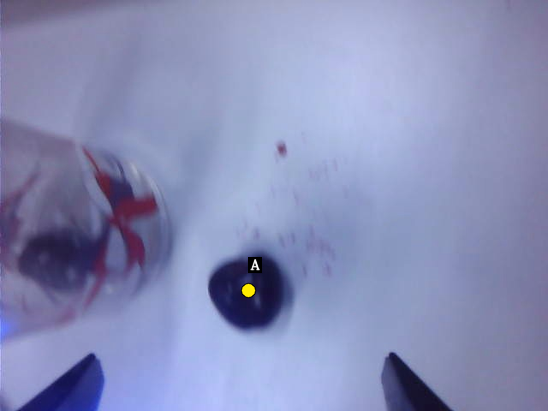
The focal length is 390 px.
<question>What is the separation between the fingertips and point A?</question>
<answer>It's 49 millimeters.</answer>
